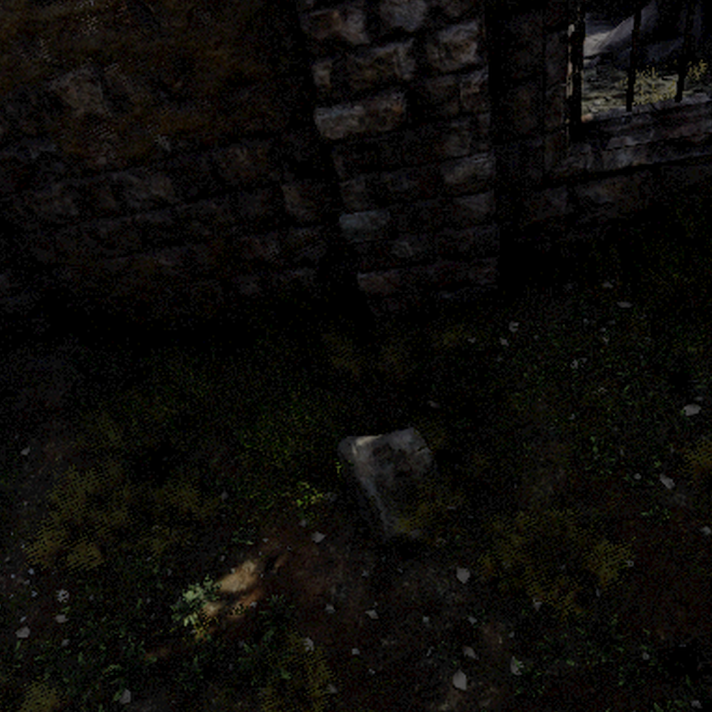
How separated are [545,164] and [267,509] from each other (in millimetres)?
3860

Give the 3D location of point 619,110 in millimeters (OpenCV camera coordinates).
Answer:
(2205, -2077, 5464)

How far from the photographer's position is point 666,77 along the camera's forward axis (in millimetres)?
8438

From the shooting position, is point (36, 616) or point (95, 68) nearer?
point (36, 616)

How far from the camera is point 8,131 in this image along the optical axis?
222 inches

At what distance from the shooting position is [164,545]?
191 inches

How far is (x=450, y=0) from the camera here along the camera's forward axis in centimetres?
435

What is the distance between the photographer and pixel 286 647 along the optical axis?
433 centimetres

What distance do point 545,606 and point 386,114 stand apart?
3.87 m

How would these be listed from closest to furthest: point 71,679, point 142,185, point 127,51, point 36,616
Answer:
point 71,679 < point 36,616 < point 127,51 < point 142,185

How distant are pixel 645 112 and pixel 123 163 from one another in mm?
4706

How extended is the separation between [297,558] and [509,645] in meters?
1.73

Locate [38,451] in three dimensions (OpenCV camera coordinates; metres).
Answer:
(-3.28, 0.99, 5.76)

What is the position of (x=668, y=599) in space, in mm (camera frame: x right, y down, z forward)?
(1988, 1586, 4047)

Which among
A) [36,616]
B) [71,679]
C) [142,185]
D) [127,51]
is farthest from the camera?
[142,185]

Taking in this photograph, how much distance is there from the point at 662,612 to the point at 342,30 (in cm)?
459

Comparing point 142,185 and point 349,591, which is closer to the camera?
point 349,591

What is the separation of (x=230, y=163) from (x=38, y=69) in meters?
1.88

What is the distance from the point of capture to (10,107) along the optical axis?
546cm

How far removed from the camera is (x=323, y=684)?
4.14 metres

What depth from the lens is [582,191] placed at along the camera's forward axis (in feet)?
18.2

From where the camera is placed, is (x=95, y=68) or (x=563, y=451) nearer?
(x=563, y=451)

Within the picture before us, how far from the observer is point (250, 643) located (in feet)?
14.5
